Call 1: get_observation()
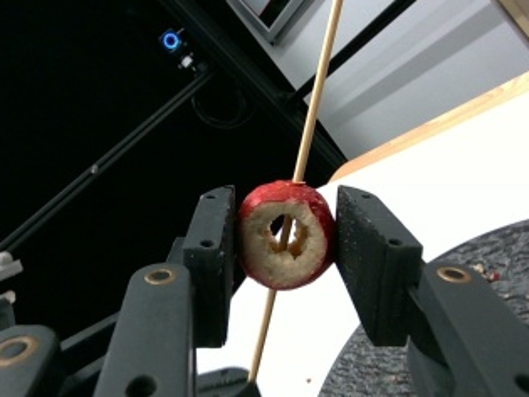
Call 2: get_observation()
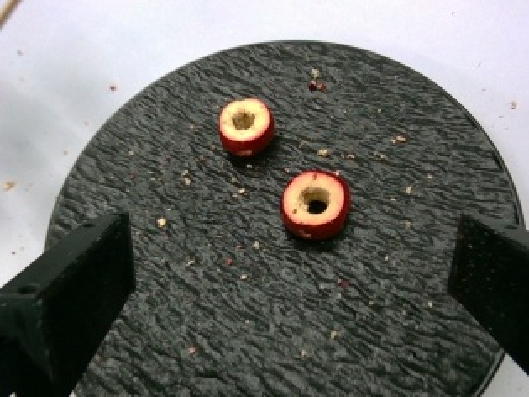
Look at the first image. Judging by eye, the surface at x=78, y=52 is 1.25 meters from the camera.
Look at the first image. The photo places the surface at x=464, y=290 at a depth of 0.06 meters.
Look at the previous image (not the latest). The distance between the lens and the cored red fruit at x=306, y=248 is 0.10 meters.
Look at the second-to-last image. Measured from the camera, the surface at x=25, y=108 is 1.14 meters away.
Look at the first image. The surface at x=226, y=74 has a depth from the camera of 1.43 meters.
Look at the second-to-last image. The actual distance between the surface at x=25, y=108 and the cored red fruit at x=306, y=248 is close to 1.33 meters.
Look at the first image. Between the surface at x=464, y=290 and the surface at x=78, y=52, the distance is 1.46 meters.
